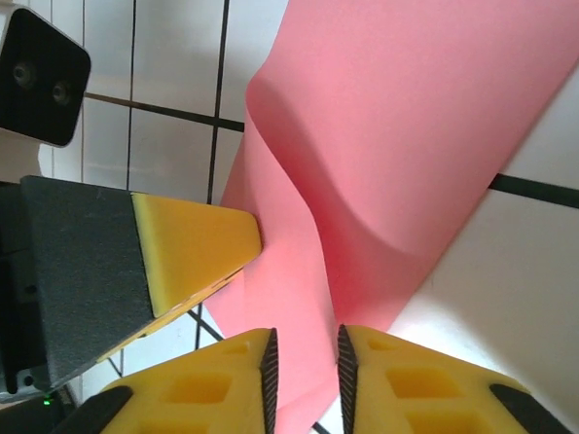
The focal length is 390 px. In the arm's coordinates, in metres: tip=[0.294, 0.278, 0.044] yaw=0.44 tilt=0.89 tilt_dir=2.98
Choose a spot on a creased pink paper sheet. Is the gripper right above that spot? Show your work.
Creased pink paper sheet: at (405, 79)
Where the gripper would land: (384, 317)
Gap right in the image: about 0.010 m
Gap up in the image: about 0.068 m
Image right, in the arm's axes = (cos(yaw), sin(yaw)) = (cos(0.44), sin(0.44)) = (0.905, 0.426)
Image up, in the arm's axes = (-sin(yaw), cos(yaw)) = (-0.426, 0.905)
Move = gap right * image right + gap up * image up = 0.010 * (0.905, 0.426) + 0.068 * (-0.426, 0.905) = (-0.020, 0.066) m
New position = tip + move = (0.294, 0.278) + (-0.020, 0.066) = (0.274, 0.344) m
Distance to move = sqrt((-0.020)^2 + 0.066^2) = 0.069 m
Lined up (within 0.02 m)? 0.069 >= 0.02, so no
